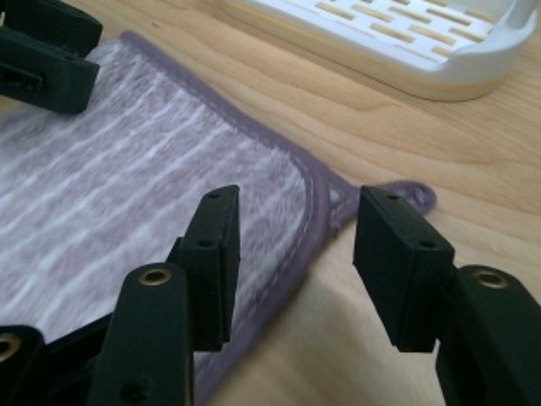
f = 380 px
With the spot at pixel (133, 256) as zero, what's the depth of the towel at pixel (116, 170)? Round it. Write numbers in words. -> two centimetres
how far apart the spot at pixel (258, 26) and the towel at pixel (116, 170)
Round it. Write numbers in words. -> eleven centimetres
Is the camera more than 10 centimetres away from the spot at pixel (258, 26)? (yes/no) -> yes
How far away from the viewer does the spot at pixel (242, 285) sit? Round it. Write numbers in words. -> twelve centimetres
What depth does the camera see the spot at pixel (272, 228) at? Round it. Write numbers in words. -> thirteen centimetres
